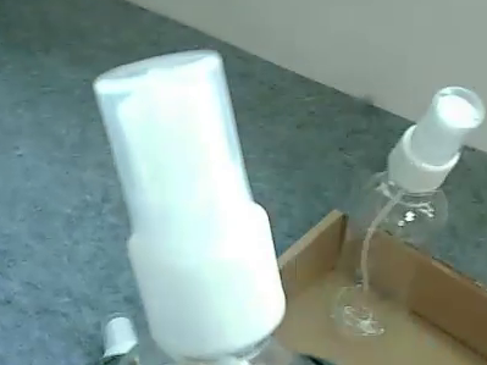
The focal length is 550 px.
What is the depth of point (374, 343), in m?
0.29
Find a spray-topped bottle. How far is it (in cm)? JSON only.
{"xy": [403, 204], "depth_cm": 23.0}
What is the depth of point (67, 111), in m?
0.42
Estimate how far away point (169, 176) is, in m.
0.08
